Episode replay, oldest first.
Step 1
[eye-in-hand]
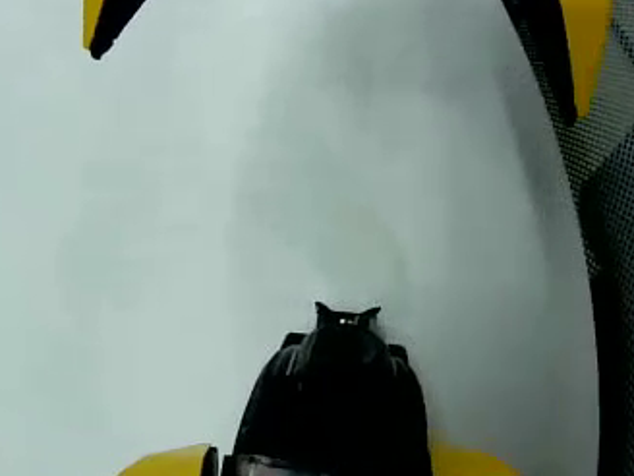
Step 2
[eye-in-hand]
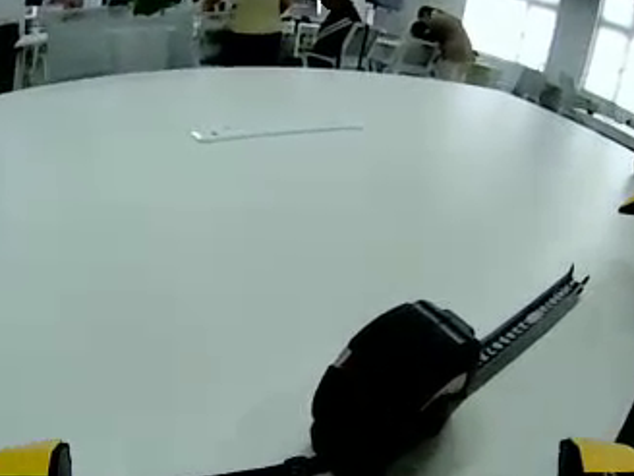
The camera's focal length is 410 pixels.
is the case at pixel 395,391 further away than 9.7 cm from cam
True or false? True
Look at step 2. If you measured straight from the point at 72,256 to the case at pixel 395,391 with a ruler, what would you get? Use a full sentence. Measured point to point, the point at 72,256 and the case at pixel 395,391 are 27.7 cm apart.
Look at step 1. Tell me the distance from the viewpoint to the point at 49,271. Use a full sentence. Looking through the camera, the point at 49,271 is about 18.7 cm away.
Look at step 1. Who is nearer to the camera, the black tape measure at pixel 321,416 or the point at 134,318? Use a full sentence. Between the black tape measure at pixel 321,416 and the point at 134,318, the one more in the foreground is the black tape measure at pixel 321,416.
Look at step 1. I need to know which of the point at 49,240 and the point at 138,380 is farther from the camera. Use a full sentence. Of the point at 49,240 and the point at 138,380, the camera is farther from the point at 49,240.
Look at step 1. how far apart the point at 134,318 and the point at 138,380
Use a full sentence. The distance from the point at 134,318 to the point at 138,380 is 2.8 cm.
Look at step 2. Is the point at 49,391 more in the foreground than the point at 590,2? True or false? True
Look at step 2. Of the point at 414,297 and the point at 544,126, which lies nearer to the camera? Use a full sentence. Of the point at 414,297 and the point at 544,126, the camera is closer to the point at 414,297.
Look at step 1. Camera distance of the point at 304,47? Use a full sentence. Seen from the camera, the point at 304,47 lies at a depth of 22.8 cm.
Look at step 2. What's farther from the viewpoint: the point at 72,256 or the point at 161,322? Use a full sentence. Between the point at 72,256 and the point at 161,322, the object deeper in the scene is the point at 72,256.
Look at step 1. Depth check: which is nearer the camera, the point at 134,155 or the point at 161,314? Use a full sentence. Comparing the point at 134,155 with the point at 161,314, the nearer to the camera is the point at 161,314.
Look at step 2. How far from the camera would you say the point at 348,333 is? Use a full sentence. The z-distance from the camera to the point at 348,333 is 26.7 cm.
